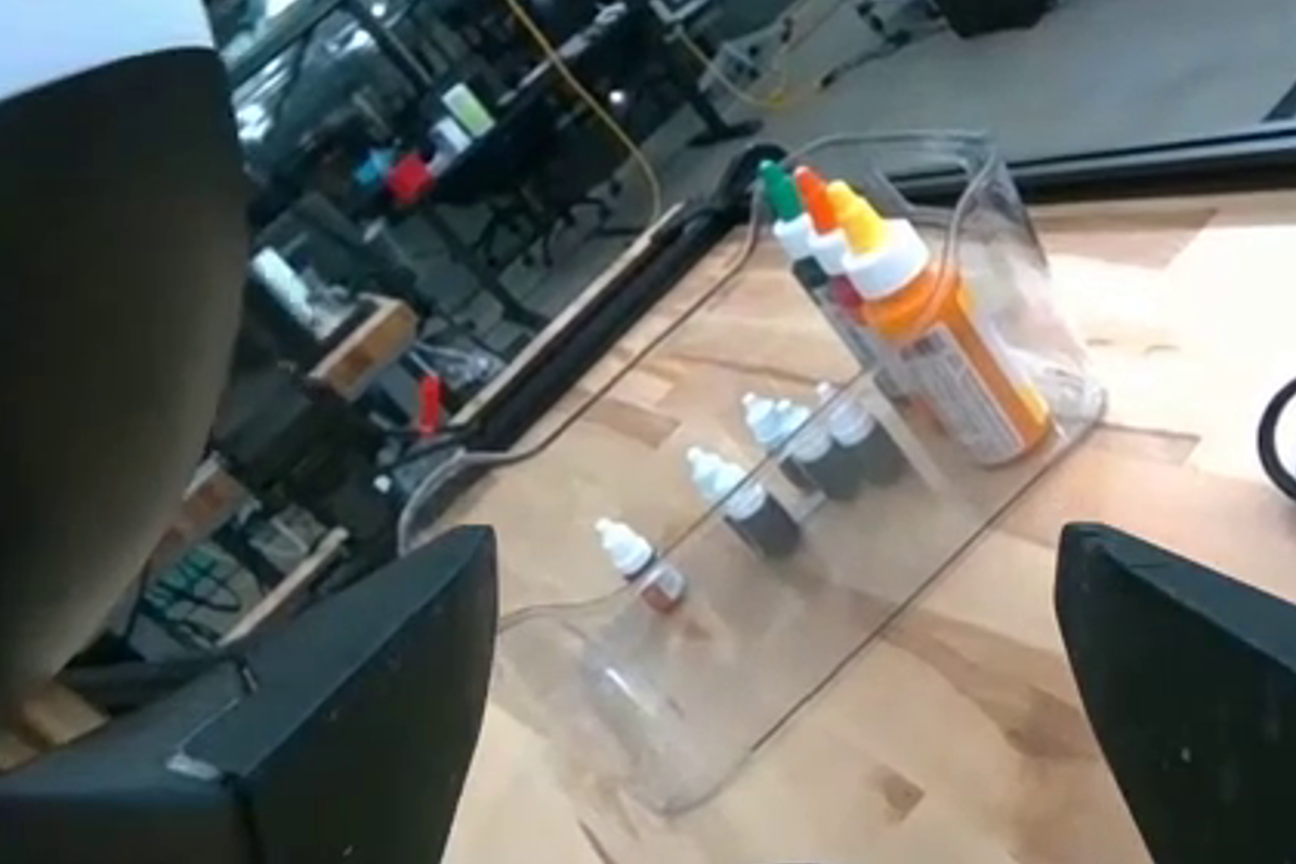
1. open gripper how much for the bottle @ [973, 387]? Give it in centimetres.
2.8 cm
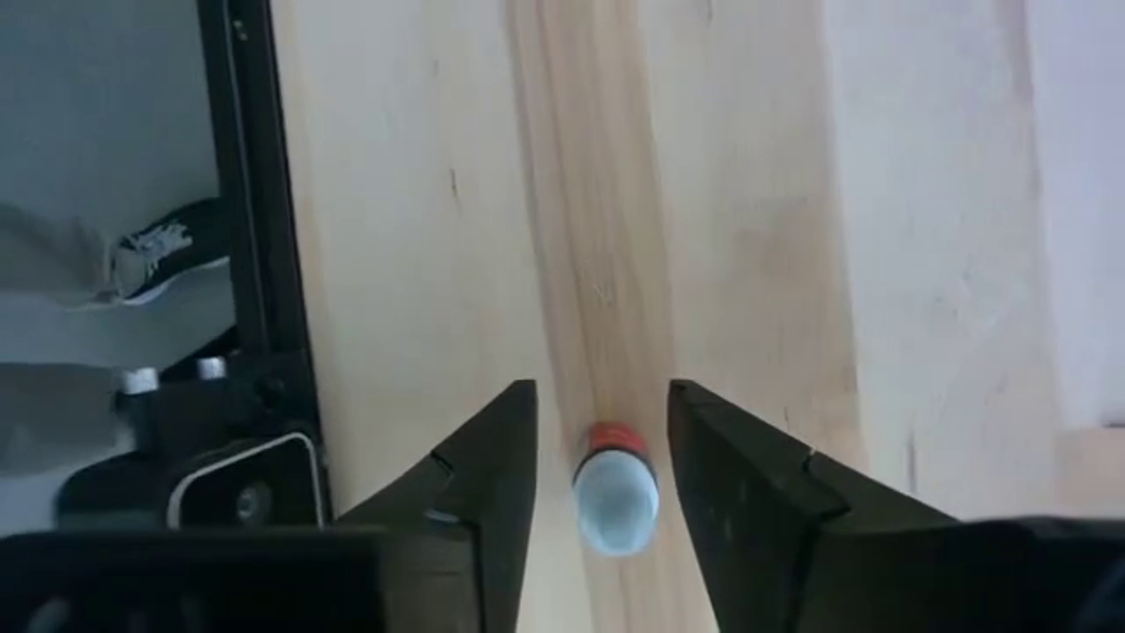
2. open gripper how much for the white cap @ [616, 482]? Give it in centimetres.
1.7 cm
